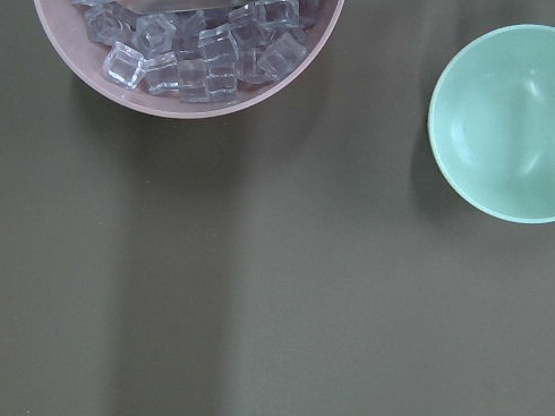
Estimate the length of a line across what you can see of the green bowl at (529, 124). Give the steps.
Real size ≈ 13.6 cm
Edge pixels: (529, 25), (529, 222)
Size in pixels = 222 - 25 = 197 px
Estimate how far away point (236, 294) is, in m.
0.413
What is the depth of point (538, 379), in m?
0.405
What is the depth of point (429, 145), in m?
0.415
